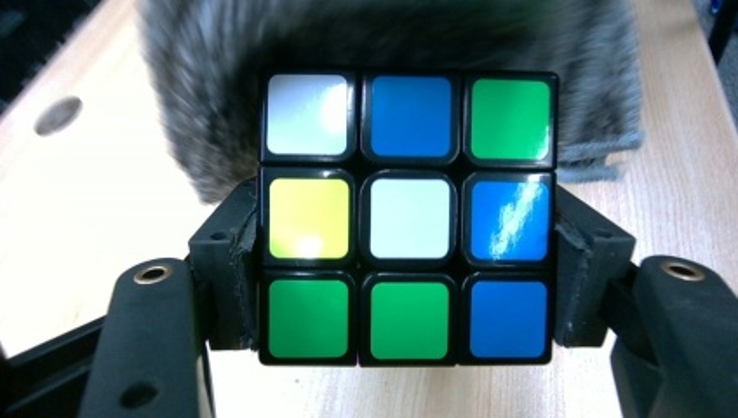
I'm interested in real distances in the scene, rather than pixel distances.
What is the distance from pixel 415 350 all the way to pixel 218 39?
0.083 meters

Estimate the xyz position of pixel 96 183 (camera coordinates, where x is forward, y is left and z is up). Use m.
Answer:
(0.294, 0.214, 0.020)

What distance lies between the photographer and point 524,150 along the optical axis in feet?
0.268

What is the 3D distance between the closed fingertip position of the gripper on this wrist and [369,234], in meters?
0.031

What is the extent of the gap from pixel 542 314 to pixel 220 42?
0.094 m

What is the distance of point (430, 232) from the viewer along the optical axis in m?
0.082

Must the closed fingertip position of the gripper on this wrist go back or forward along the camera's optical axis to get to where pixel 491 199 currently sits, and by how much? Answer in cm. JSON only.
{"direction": "back", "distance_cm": 2.9}

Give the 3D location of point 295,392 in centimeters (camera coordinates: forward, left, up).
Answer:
(17.6, 3.5, -8.6)

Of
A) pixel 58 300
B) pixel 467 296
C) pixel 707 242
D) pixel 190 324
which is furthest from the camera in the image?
pixel 58 300

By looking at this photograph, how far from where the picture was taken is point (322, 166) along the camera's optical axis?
0.082 meters

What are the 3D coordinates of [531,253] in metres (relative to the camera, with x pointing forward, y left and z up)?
(0.082, -0.035, -0.010)

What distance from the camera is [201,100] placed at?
97mm

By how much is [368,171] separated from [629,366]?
6.1cm

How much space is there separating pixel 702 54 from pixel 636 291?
0.756 feet

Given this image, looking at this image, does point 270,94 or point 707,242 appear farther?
point 707,242

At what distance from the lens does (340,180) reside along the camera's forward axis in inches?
3.24

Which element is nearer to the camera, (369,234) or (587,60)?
(369,234)

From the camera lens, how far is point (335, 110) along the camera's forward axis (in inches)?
3.21

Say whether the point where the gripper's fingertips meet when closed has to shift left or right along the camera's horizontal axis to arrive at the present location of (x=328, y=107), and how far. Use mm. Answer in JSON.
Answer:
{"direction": "left", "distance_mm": 19}

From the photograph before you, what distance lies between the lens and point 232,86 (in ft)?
0.315

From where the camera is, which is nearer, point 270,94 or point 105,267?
point 270,94

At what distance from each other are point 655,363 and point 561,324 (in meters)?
0.020

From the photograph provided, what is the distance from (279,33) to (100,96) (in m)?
0.368

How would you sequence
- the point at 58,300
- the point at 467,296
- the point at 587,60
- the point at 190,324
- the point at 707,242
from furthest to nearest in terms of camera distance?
the point at 58,300 > the point at 707,242 > the point at 587,60 > the point at 467,296 > the point at 190,324

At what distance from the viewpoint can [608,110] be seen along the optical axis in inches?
4.68

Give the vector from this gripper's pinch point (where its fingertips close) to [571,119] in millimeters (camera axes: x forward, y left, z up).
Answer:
(11, -56, 31)

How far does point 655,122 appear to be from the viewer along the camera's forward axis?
20.0cm
